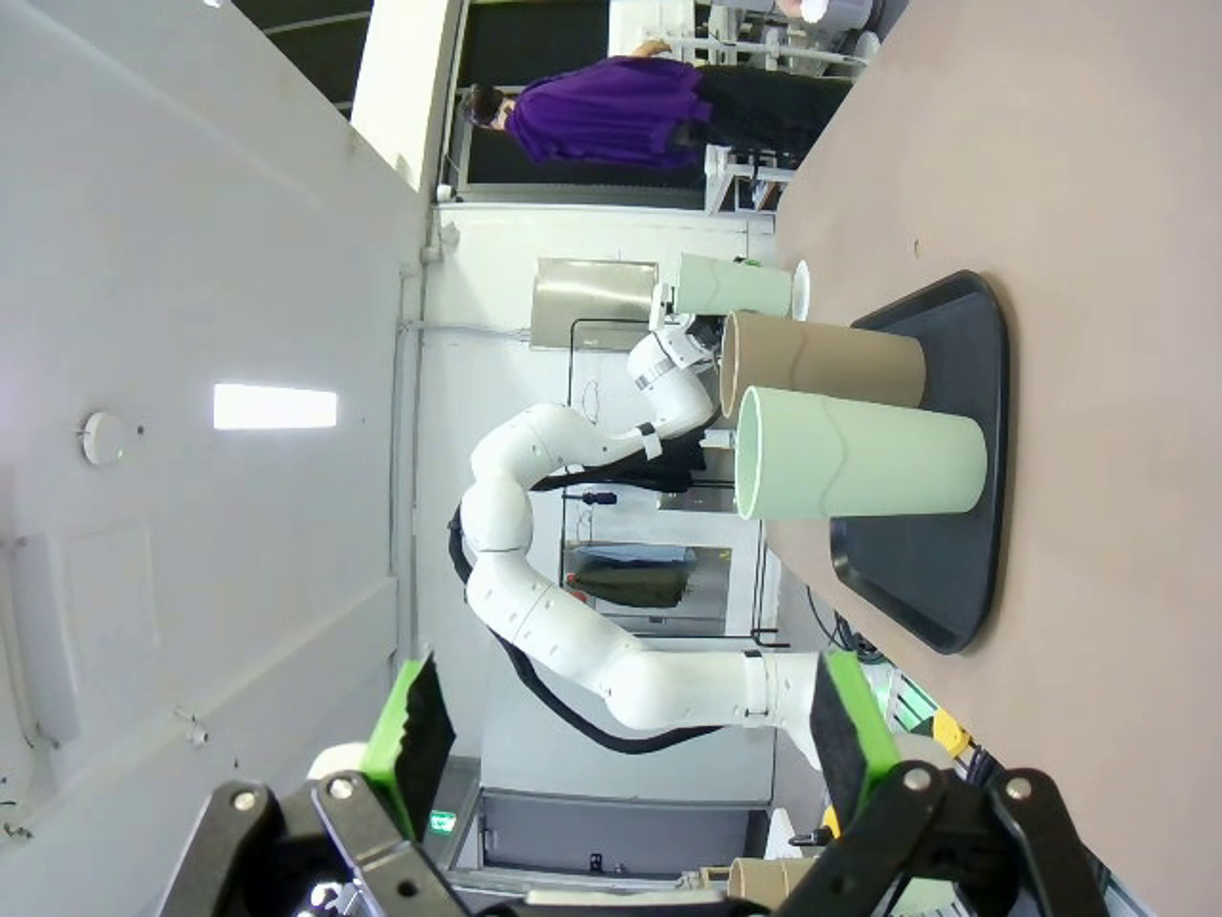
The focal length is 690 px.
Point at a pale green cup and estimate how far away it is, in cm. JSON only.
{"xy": [816, 457], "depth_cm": 40.1}
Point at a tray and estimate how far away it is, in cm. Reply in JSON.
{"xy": [923, 568], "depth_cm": 49.9}
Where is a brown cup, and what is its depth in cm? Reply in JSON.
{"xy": [854, 363], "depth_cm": 50.8}
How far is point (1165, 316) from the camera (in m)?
0.235
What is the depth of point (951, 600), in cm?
44.4
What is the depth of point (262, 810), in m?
0.082
